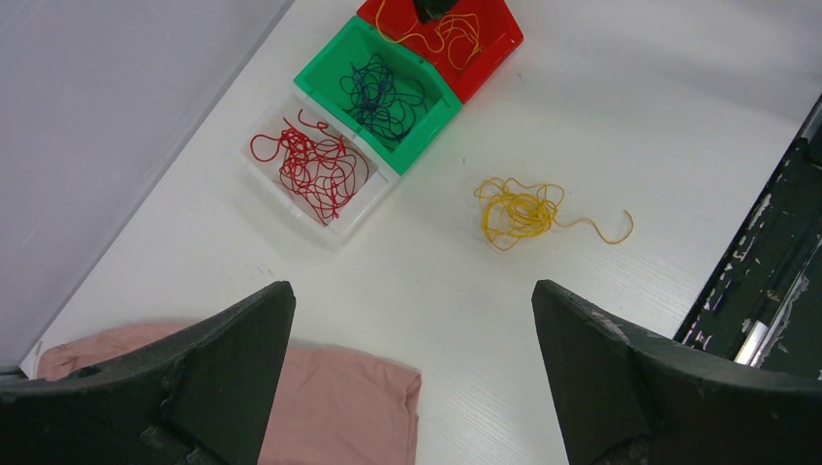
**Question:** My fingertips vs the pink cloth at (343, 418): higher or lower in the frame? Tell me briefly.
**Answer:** In the frame, the fingertips appear higher than the pink cloth at (343, 418).

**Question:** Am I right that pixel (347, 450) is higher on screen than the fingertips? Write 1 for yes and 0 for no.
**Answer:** 0.

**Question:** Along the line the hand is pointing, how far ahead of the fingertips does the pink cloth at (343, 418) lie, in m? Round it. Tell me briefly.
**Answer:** The gripper's remaining advance to be level with the pink cloth at (343, 418) is 0.06 m.

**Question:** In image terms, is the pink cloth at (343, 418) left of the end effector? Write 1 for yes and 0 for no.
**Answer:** 1

